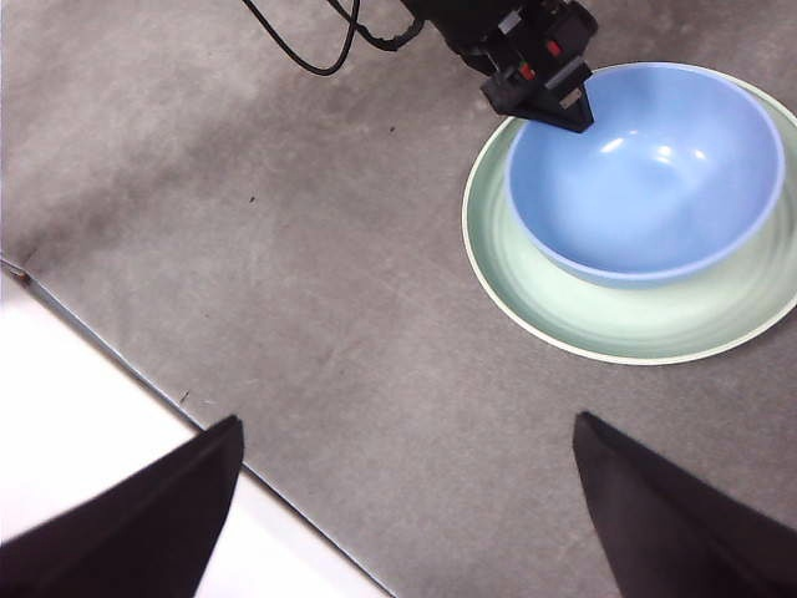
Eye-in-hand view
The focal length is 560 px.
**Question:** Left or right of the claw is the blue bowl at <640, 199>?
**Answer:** right

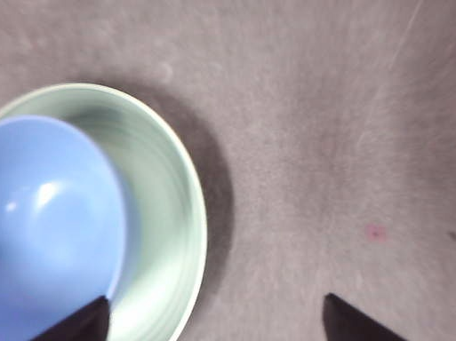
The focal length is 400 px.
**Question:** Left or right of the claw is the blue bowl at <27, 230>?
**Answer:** left

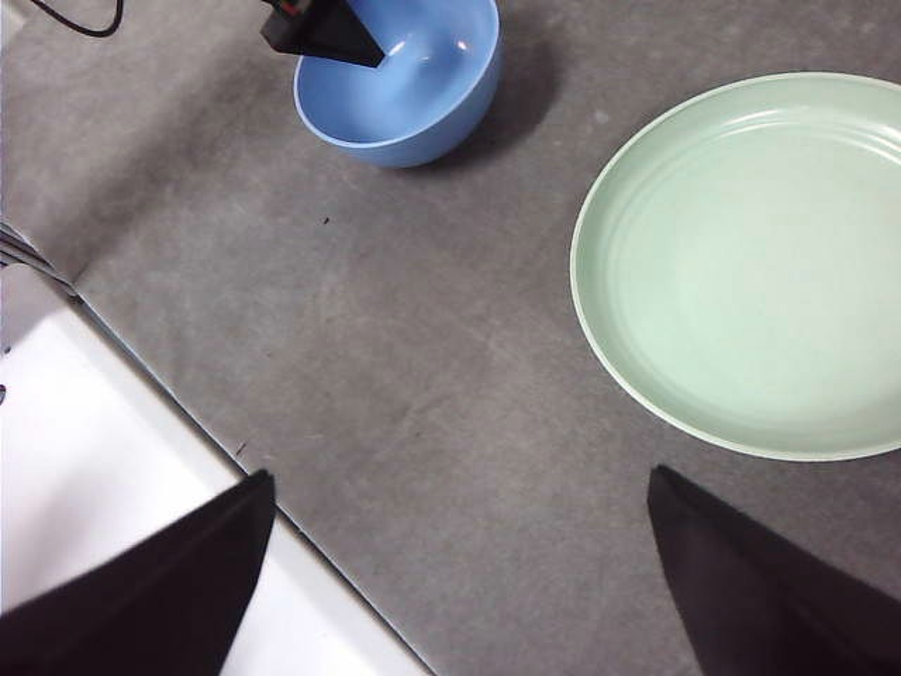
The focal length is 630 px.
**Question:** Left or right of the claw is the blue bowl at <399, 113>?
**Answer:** left

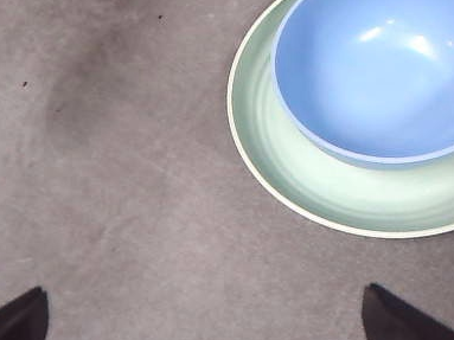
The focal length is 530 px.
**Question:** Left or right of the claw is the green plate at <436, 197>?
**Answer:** right

